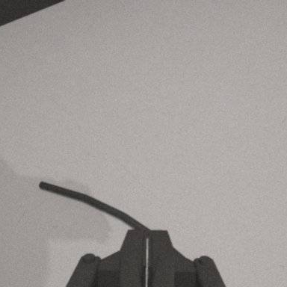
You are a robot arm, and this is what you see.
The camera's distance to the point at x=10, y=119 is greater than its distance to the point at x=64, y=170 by 2 inches.
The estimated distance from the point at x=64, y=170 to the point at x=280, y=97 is 8 inches.
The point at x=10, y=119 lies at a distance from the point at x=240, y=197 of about 8 inches.
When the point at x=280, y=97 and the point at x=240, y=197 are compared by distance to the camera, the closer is the point at x=240, y=197.
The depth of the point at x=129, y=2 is 16 inches.
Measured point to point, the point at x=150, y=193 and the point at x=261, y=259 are 3 inches apart.
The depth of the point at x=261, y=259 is 6 inches.
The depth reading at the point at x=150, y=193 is 8 inches.
